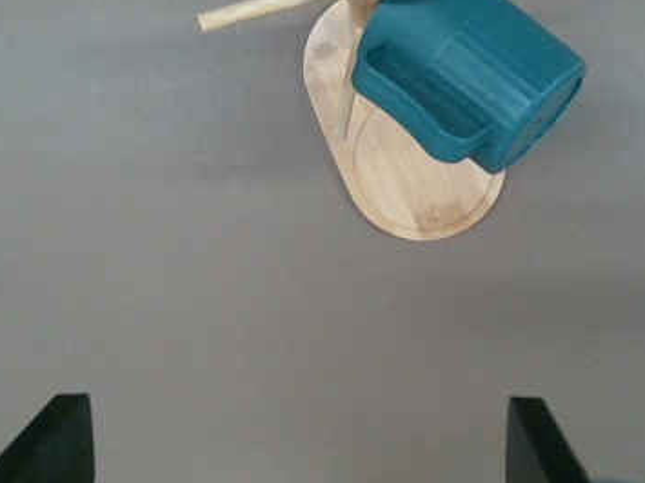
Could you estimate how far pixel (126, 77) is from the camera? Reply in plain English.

Looks like 0.595 metres.

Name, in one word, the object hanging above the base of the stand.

Mug

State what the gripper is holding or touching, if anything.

The gripper is not holding or touching anything.

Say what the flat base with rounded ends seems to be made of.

It seems to be made of wood.

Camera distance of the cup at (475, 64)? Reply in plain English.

About 0.329 metres from the camera.

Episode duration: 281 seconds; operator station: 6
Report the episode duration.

281 seconds

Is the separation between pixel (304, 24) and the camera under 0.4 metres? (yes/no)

no

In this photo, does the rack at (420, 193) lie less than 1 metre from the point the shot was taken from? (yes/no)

yes

